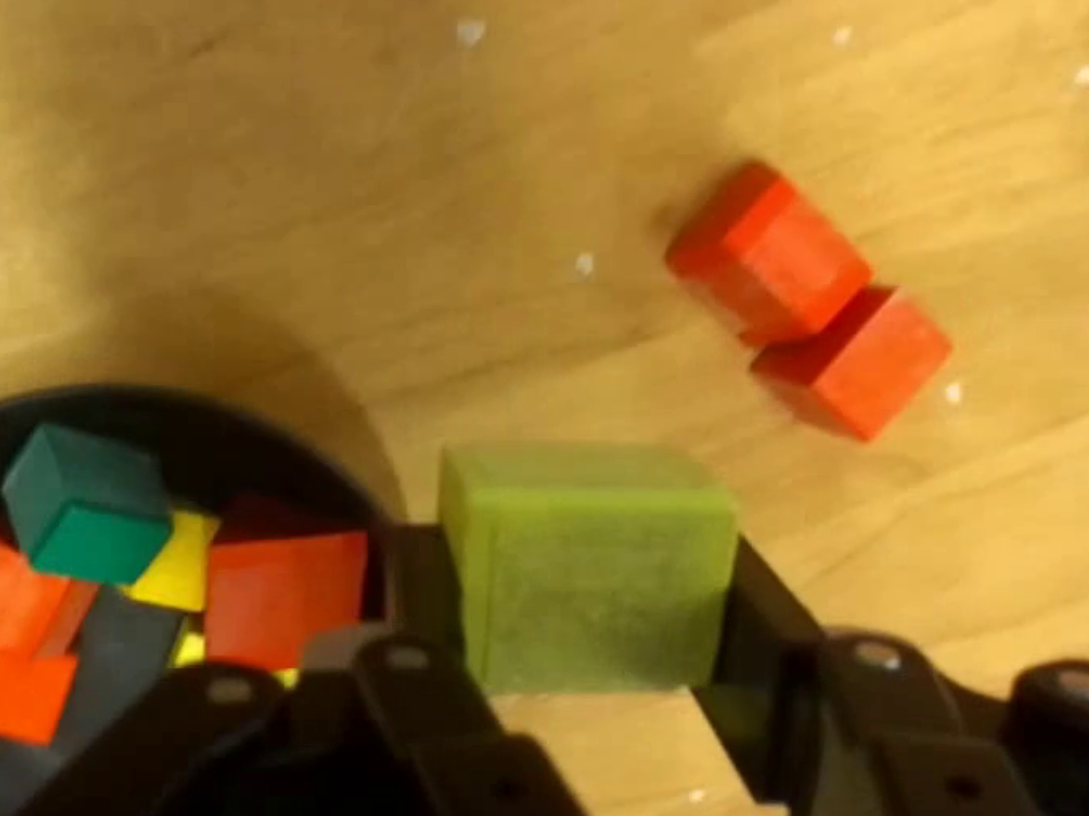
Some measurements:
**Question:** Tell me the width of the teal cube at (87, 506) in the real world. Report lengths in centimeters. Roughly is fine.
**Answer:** 5 cm

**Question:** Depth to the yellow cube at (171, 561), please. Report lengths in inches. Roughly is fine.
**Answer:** 12 in

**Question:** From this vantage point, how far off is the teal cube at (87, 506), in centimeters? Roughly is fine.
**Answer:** 28 cm

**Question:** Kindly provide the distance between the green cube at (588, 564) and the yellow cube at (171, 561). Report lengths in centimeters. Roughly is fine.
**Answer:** 18 cm

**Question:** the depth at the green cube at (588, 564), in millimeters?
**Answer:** 151 mm

